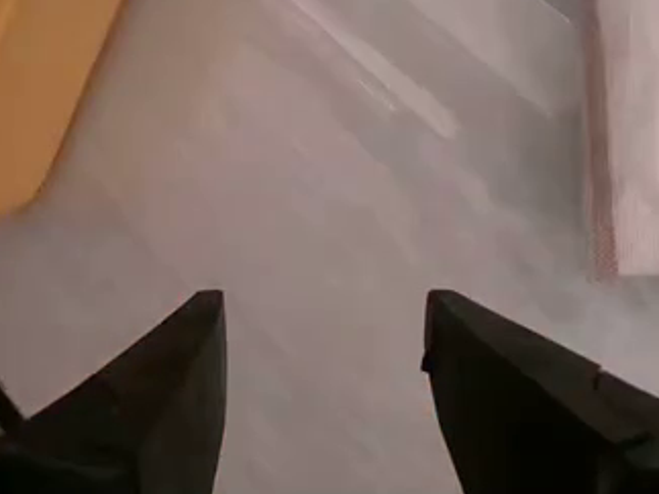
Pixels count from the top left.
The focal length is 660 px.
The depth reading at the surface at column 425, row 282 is 26.6 centimeters.
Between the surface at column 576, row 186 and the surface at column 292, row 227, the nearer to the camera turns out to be the surface at column 576, row 186.
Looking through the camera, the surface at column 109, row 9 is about 26.4 centimeters away.
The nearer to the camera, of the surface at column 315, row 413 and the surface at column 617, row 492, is the surface at column 617, row 492.
